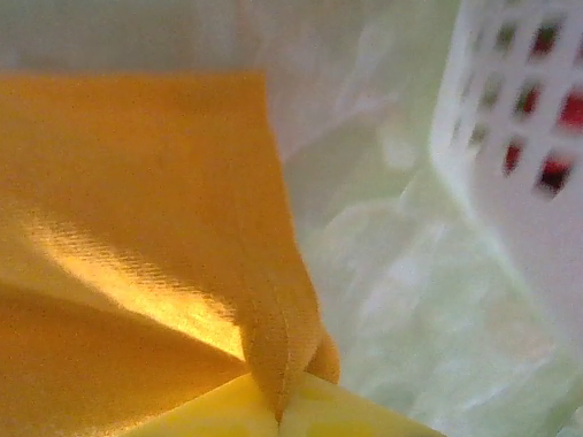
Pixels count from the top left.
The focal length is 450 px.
i need the depth for the spot at 41,221
Reply in plain English.

Roughly 10.5cm.

Depth of the spot at 169,353 from the viewer? Reply in plain English.

Approximately 12.9cm.

Please give distance of the spot at 492,266 from the spot at 41,221. Reply in plain English.

Close to 15.0cm.

How far off is the spot at 166,48 from whoever took this picture? Reply in plain English.

10.5cm from the camera.

am i right that the spot at 232,393 is further from camera than the spot at 130,265

No.

